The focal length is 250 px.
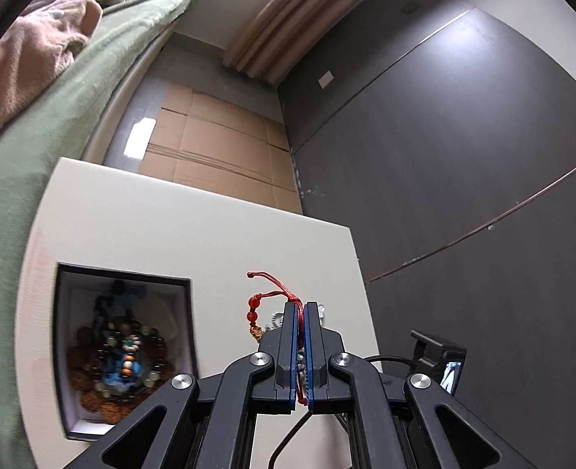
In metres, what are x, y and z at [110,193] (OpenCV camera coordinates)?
(-0.181, -0.044, 0.207)

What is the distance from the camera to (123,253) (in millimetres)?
195

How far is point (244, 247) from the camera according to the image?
0.929 ft

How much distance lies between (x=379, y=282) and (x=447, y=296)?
0.225 meters

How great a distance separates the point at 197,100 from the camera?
101.3 centimetres

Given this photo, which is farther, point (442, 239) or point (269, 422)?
point (442, 239)

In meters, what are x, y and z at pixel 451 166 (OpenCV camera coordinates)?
(0.463, -0.199, 0.585)

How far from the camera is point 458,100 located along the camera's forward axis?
22.20 inches

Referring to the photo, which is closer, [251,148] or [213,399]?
[213,399]

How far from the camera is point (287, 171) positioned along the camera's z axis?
115.9cm

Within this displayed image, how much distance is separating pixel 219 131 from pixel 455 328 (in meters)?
1.128

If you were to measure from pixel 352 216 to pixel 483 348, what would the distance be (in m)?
0.606

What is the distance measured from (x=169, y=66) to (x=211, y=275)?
4.329 ft

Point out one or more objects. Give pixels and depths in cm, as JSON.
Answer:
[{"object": "white table", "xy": [133, 230], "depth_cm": 21.0}]

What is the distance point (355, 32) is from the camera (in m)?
0.975

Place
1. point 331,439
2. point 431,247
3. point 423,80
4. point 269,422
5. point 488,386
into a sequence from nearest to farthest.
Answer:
1. point 269,422
2. point 331,439
3. point 488,386
4. point 431,247
5. point 423,80

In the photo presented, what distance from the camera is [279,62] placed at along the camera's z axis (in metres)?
1.277

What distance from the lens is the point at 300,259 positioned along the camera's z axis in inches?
12.84
